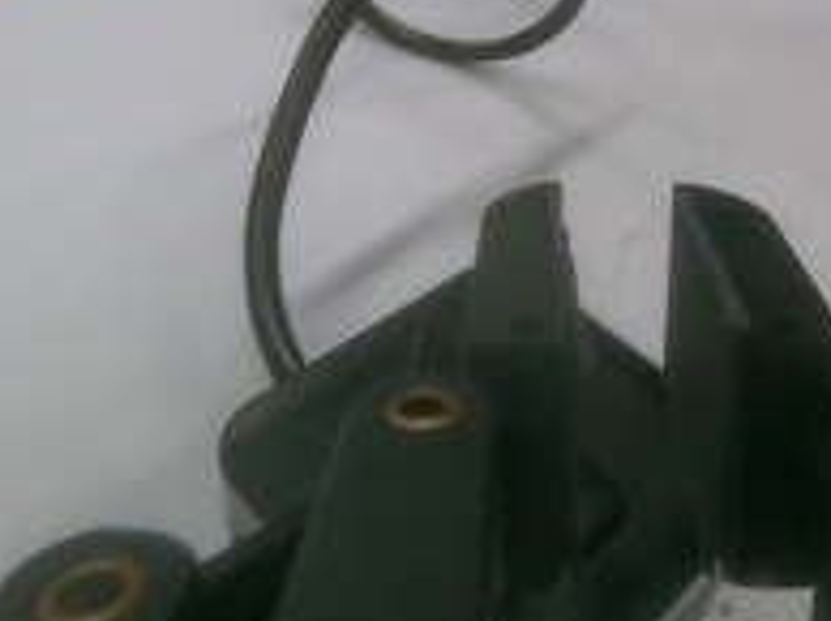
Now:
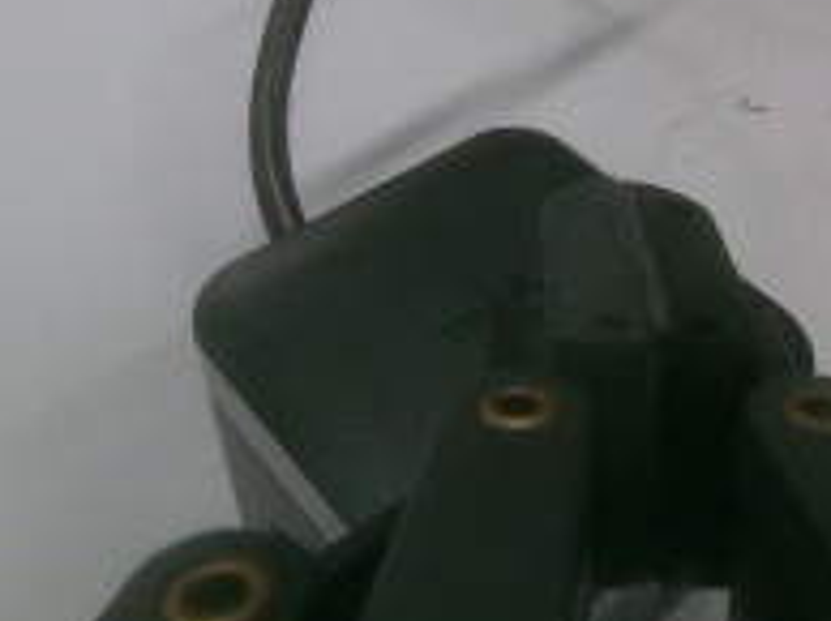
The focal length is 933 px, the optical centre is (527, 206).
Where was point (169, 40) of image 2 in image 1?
[153, 162]
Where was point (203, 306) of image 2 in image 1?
[227, 443]
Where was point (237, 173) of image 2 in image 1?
[224, 293]
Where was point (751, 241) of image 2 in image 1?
hidden
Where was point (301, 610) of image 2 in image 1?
on the gripper
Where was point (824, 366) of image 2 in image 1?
hidden
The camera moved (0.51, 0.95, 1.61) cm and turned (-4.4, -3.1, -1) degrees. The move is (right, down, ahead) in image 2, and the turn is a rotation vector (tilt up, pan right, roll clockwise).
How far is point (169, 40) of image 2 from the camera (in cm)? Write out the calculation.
In image 1: (153, 162)
Lens distortion: small
Corrected for the turn = (153, 162) rotated by (4.4, 3.1, 1) degrees = (210, 85)
Shift in y = 85 - 40 = 45 px
Pixels from centre = 85 - 206 = -121 px
Depth = (focal length * move down - pixels from centre * move ahead) / shift = (933 * 0.95 - (-121) * 1.61) / 45 = (886.35 - (-194.81)) / 45 = 1081.16 / 45 = 24.0 cm
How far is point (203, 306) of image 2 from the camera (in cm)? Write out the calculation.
In image 1: (227, 443)
Lens distortion: small
Corrected for the turn = (227, 443) rotated by (4.4, 3.1, 1) degrees = (283, 360)
Shift in x = 283 - 203 = 80 px
Pixels from centre = 283 - 527 = -244 px
Depth = (focal length * move right - pixels from centre * move ahead) / shift = (933 * 0.51 - (-244) * 1.61) / 80 = (475.83 - (-392.84)) / 80 = 868.67 / 80 = 10.9 cm
